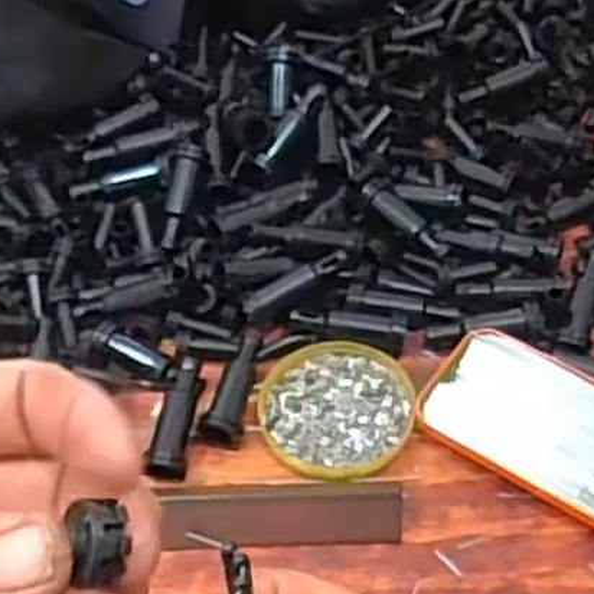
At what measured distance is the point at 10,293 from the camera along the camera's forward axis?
61.6cm

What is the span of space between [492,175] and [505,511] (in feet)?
0.77

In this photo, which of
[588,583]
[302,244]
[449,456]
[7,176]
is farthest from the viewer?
[7,176]

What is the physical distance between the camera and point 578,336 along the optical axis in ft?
1.86

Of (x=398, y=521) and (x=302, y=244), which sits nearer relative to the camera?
(x=398, y=521)

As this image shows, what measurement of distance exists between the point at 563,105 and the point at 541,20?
82mm

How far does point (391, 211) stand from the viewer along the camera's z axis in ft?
2.03

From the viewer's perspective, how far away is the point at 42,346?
1.939ft

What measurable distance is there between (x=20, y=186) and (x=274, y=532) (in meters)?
0.30

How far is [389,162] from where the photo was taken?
66.6cm

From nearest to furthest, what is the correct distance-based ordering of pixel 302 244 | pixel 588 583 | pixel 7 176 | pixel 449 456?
1. pixel 588 583
2. pixel 449 456
3. pixel 302 244
4. pixel 7 176

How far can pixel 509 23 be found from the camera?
747 millimetres

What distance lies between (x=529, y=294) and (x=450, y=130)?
6.84 inches

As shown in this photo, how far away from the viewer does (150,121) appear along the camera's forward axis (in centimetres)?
68.4

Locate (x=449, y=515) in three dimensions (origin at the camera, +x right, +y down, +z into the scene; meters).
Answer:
(0.078, 0.113, 0.516)

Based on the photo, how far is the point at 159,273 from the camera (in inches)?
23.66

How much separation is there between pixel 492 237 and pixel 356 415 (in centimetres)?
14.8

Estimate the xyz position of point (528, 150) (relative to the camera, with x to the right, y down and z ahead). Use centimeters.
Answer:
(15.4, -9.8, 66.6)

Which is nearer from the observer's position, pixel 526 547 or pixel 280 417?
pixel 526 547

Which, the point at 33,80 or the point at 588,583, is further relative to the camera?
the point at 33,80

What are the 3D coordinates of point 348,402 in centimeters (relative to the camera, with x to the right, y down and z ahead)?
(2.9, 5.8, 55.8)

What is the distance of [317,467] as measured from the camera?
534 mm

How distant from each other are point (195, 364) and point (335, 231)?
0.12 m
